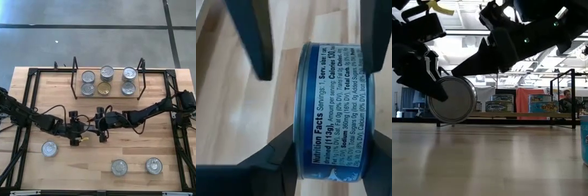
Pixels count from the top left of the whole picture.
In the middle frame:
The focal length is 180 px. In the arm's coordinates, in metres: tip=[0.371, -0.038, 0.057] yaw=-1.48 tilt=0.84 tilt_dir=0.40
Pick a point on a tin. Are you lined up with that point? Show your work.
Tin: at (332, 114)
Going straight down, the gripper lands at: (328, 130)
Gap right in the image ≈ 0.012 m
Gap up in the image ≈ -0.005 m, after correcting for the viewing angle (in raw pixels, the point is above the landing spot)
Image right, in the arm's axes = (cos(yaw), sin(yaw)) = (cos(-1.48), sin(-1.48)) = (0.091, -0.996)
Image up, in the arm's axes = (-sin(yaw), cos(yaw)) = (0.996, 0.091)
Move = gap right × image right + gap up × image up = 0.012 × (0.091, -0.996) + (-0.005) × (0.996, 0.091) = (-0.004, -0.012) m
New position = tip + move = (0.371, -0.038) + (-0.004, -0.012) = (0.367, -0.050) m
Distance to move = √((-0.004)² + (-0.012)²) = 0.013 m
Lined up (within 0.02 m)? 0.013 < 0.02, so yes
